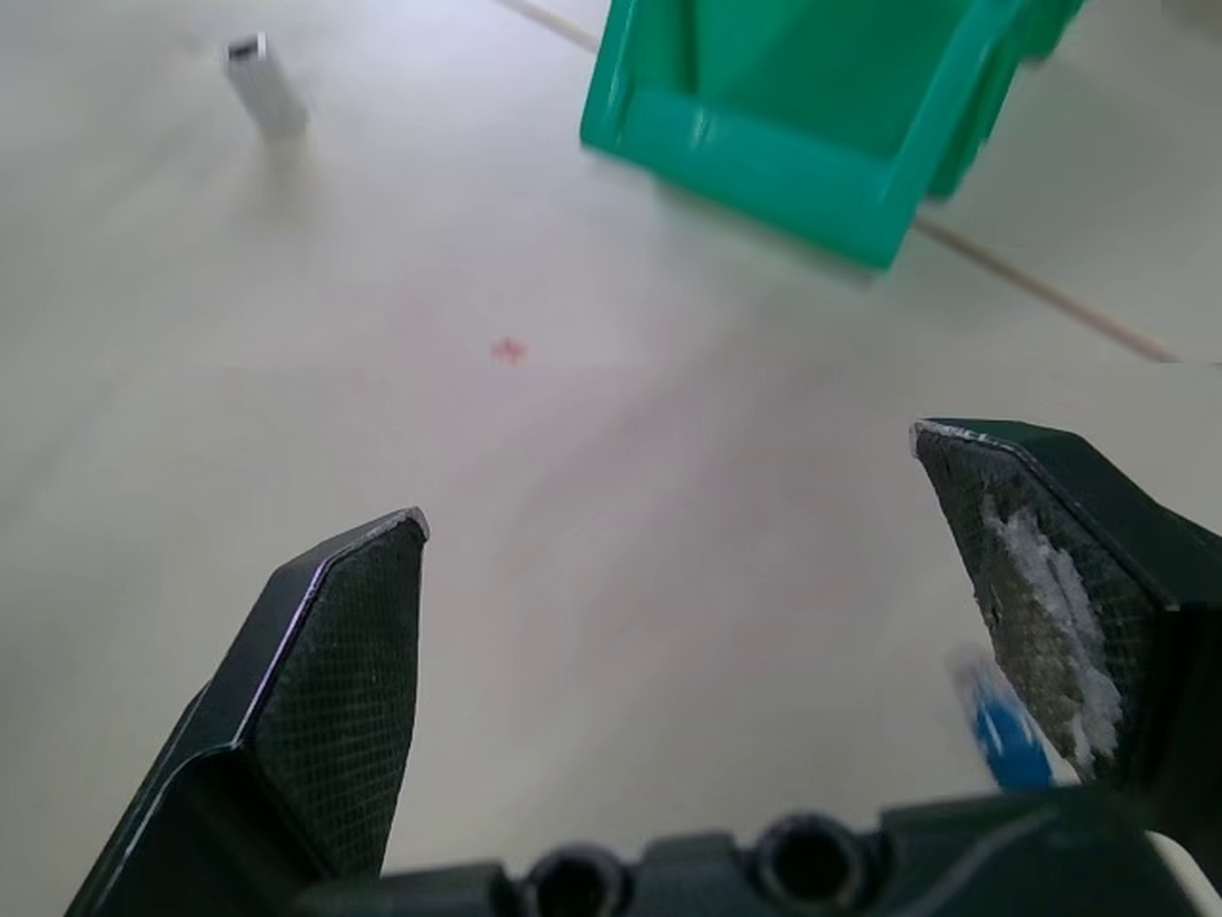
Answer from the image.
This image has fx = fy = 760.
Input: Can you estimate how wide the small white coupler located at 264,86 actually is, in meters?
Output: 0.021
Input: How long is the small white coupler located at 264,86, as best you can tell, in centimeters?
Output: 4.7
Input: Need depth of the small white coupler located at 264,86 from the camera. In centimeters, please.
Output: 30.9
